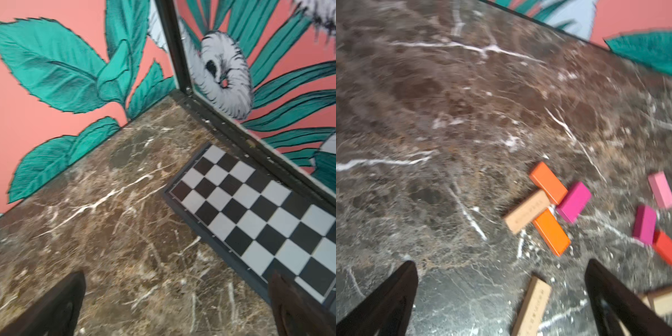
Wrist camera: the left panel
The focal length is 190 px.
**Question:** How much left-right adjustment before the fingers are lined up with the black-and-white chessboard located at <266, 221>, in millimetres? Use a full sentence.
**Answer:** With respect to the gripper tips, the lateral displacement of the black-and-white chessboard located at <266, 221> is 120 millimetres to the right.

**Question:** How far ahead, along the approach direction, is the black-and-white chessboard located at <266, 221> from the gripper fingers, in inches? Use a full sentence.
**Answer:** The black-and-white chessboard located at <266, 221> lies ahead of the gripper tips, along the gripper axis, by 5.3 inches.

